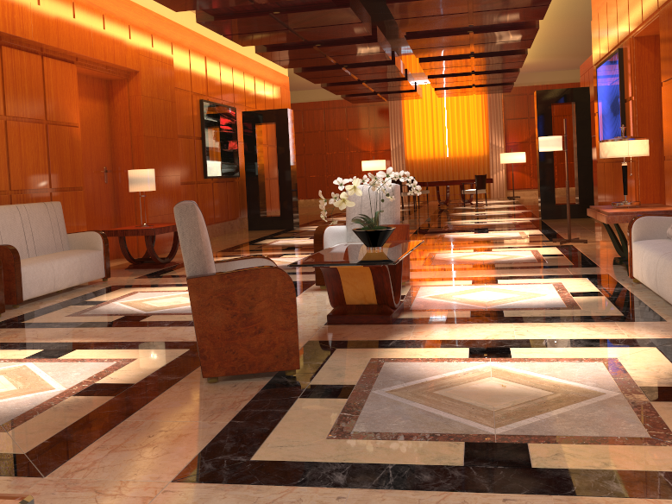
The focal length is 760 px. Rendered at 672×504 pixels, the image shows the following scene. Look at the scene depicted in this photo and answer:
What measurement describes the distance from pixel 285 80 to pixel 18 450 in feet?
59.1

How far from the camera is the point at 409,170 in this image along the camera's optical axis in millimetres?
26648

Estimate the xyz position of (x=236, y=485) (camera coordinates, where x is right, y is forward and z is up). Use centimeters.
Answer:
(-35, 273, -82)

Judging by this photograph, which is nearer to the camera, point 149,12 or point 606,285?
point 606,285

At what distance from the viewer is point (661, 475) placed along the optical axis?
2664mm

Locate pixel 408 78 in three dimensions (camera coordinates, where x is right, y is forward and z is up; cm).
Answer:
(179, 1866, 426)

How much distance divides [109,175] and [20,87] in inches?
115

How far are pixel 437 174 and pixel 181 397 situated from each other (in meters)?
23.4

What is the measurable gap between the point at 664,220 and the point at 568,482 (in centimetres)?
454

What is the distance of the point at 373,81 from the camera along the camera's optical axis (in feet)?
61.0

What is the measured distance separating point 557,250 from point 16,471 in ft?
25.2

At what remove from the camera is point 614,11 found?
35.1 ft

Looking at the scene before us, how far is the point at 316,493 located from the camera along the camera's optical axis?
2635mm

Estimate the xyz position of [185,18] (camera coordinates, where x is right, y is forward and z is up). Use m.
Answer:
(-2.68, 13.33, 4.16)

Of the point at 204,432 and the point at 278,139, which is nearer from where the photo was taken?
the point at 204,432

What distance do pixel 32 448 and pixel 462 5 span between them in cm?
872

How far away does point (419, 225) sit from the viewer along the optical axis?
1498 cm

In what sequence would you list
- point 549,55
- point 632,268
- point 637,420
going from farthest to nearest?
point 549,55 → point 632,268 → point 637,420

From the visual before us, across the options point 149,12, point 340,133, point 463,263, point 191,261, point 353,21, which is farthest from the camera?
point 340,133

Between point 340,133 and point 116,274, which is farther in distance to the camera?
point 340,133

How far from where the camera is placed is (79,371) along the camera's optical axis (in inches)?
176

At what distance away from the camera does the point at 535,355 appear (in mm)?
4374

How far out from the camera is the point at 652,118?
982 cm
